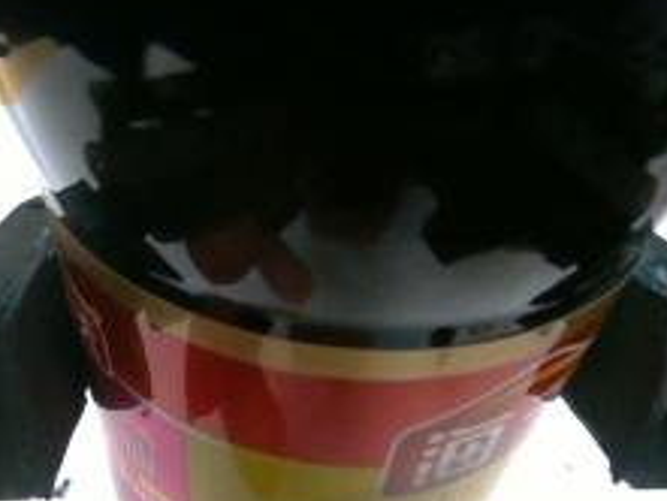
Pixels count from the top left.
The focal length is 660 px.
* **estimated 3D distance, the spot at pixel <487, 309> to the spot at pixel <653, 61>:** 1.0 inches
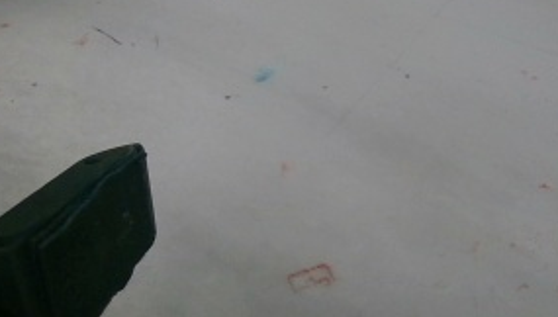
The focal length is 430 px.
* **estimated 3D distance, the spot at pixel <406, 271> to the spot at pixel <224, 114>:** 3.9 inches
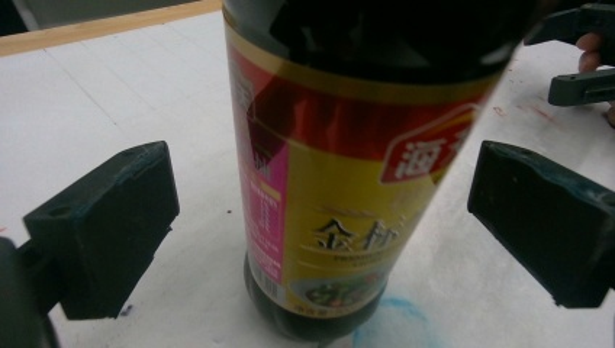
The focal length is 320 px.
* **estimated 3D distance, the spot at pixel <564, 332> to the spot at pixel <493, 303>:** 1.4 inches
